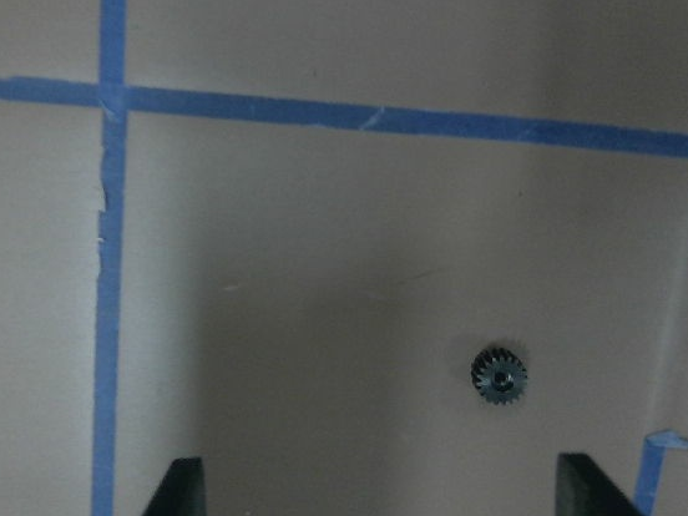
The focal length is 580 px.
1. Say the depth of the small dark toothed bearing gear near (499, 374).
24.5 cm.
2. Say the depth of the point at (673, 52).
22.7 cm.
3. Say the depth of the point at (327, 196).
23.5 cm.
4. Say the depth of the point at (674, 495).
26.1 cm.
